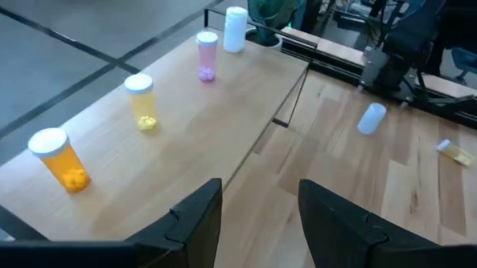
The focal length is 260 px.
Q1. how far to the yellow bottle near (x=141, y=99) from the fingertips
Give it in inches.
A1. It measures 7.8 in.

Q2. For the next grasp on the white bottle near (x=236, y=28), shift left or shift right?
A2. Left for the white bottle near (x=236, y=28).

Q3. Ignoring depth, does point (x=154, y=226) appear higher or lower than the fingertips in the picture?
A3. In the picture, point (x=154, y=226) appears lower than the fingertips.

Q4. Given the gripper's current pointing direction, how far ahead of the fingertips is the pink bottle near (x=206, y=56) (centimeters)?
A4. The pink bottle near (x=206, y=56) is 26.2 cm ahead.

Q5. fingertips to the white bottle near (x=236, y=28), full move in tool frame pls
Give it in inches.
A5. Go 0.8 in left, 3.5 in up and 13.1 in forward.

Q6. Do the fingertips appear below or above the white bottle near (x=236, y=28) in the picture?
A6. The fingertips appear below the white bottle near (x=236, y=28) in the picture.

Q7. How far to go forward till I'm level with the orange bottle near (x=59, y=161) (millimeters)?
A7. 92 mm or so.

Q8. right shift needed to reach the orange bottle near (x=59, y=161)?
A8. No.

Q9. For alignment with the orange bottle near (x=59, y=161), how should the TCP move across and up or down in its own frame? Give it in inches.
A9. Go 6.1 in left and 1.0 in down.

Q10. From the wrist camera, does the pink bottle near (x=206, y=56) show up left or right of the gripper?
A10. Pretty sure it's left.

